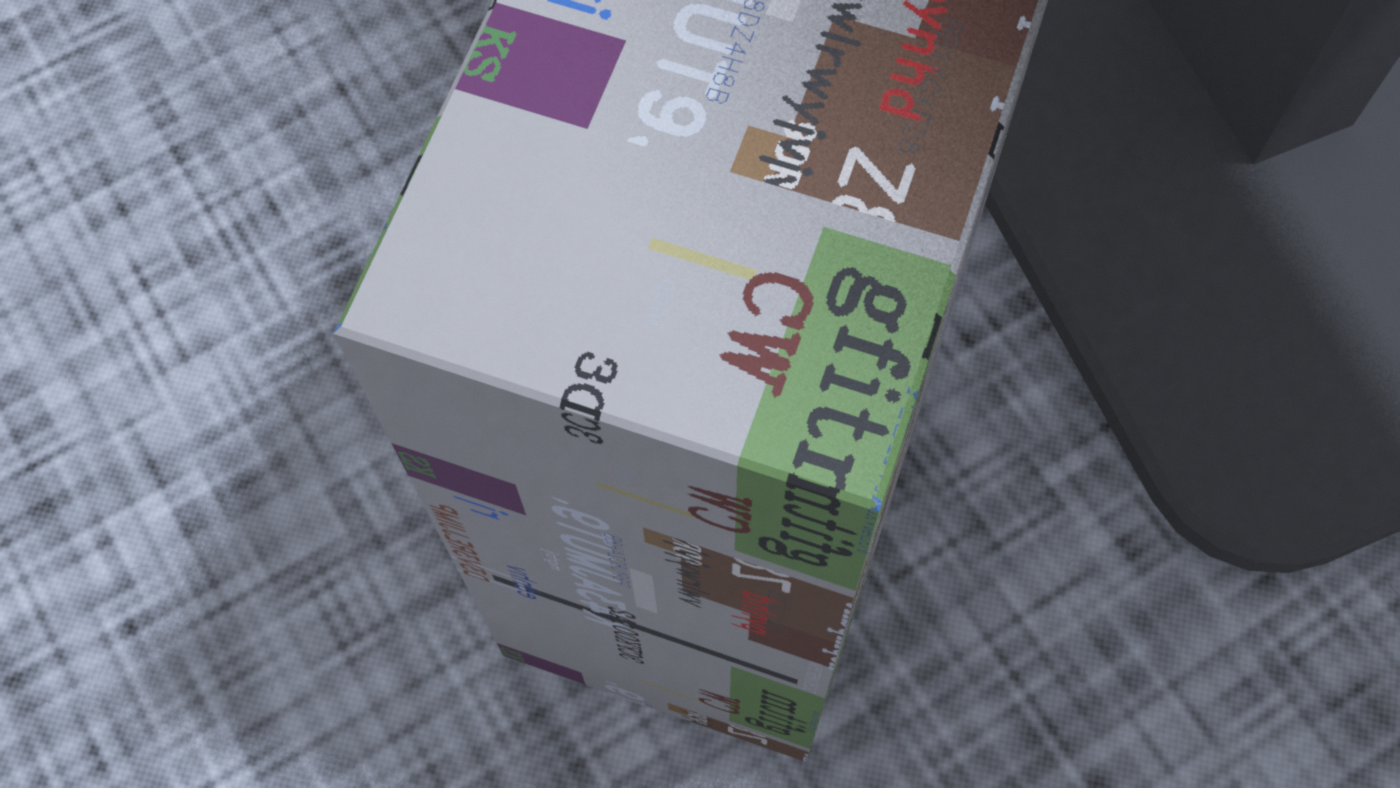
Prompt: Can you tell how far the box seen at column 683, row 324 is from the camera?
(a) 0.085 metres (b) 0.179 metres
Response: b

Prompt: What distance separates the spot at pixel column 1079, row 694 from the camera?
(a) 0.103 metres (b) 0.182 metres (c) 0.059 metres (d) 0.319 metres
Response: d

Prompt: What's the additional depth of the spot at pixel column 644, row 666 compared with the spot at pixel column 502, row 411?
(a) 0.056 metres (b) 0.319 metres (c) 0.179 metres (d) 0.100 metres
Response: d

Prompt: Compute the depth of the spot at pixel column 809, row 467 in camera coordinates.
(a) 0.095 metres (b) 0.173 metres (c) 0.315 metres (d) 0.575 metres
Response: b

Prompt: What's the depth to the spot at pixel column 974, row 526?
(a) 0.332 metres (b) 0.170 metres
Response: a

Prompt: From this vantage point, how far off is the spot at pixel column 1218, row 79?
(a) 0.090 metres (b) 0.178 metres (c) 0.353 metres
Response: c

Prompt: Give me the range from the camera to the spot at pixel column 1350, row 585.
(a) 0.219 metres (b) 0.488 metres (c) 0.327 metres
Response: c

